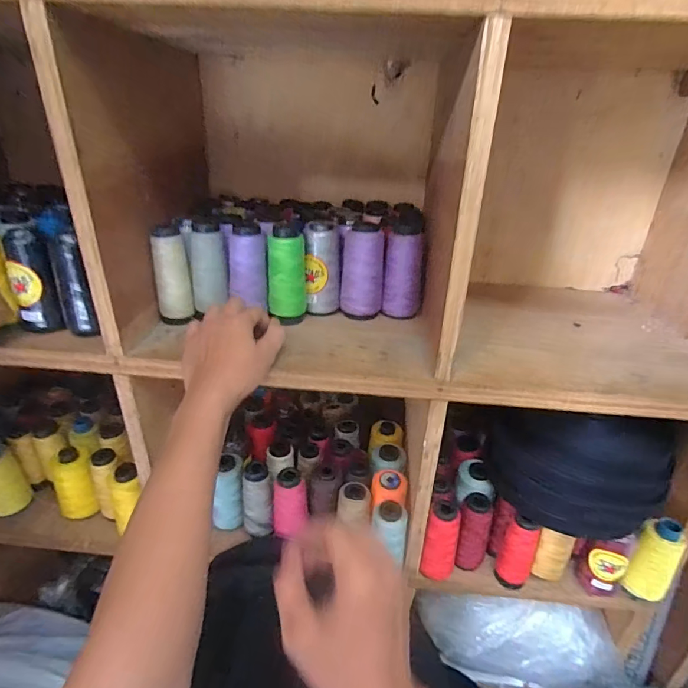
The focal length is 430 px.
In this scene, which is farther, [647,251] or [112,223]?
[647,251]

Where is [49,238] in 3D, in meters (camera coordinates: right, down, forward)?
(-0.302, -0.109, 0.445)

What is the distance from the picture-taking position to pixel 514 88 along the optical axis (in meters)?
0.571

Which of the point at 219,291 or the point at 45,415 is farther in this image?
the point at 45,415

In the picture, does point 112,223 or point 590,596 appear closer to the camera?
point 112,223

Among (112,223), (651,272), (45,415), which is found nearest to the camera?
(112,223)

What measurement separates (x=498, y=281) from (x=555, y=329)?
0.177 meters

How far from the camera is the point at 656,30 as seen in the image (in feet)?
1.692

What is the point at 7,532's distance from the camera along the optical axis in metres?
0.649

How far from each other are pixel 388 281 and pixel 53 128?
364mm

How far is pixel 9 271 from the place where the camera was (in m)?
0.455

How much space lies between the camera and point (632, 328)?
0.561m

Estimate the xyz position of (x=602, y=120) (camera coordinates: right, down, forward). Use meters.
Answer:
(0.349, -0.303, 0.586)

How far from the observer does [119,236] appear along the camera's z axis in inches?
16.98

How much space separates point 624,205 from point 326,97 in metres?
0.461

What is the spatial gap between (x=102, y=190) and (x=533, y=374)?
0.458 m

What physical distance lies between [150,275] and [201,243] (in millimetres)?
68

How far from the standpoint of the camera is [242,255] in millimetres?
493

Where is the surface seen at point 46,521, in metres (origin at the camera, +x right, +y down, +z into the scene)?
(-0.460, 0.275, 0.669)

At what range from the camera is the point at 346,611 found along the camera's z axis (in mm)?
270

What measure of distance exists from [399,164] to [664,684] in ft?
2.898

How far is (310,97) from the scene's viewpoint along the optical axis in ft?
1.999

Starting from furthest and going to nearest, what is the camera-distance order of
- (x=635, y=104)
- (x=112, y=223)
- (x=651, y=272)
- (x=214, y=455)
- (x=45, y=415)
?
1. (x=45, y=415)
2. (x=651, y=272)
3. (x=635, y=104)
4. (x=112, y=223)
5. (x=214, y=455)
